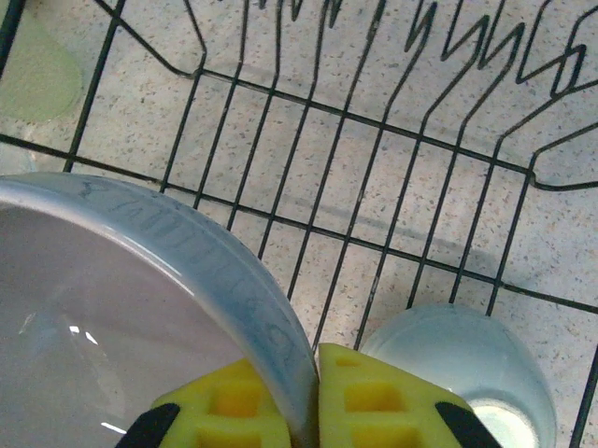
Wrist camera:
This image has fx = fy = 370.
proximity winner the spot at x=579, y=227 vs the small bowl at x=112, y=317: The small bowl at x=112, y=317.
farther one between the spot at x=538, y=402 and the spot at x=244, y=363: The spot at x=538, y=402.
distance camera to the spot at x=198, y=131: 0.266 meters.
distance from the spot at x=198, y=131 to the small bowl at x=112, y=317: 0.182 meters.
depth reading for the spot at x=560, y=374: 0.256 meters.
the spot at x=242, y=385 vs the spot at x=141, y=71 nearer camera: The spot at x=242, y=385.
